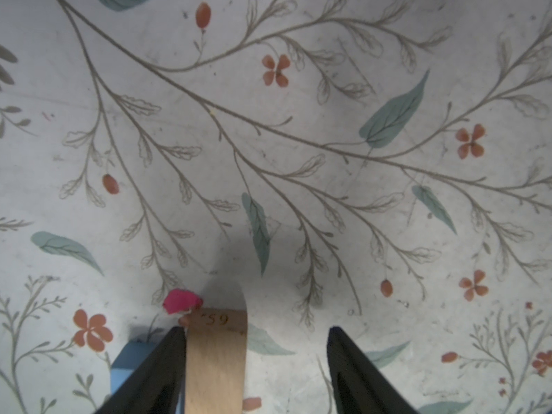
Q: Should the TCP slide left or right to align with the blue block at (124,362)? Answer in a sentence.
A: Measured against the claw, the blue block at (124,362) lies left.
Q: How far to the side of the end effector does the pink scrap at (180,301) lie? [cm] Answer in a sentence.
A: Seen from the wrist camera, the pink scrap at (180,301) is offset from the fingertips by 3.4 centimetres to the left.
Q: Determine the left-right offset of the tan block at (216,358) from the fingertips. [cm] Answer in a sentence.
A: The left-right offset of the tan block at (216,358) with respect to the end effector is 1.5 centimetres to the left.
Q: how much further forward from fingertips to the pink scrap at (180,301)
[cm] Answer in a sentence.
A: Looking down the gripper's axis, the fingertips are behind the pink scrap at (180,301) by 1.3 centimetres.
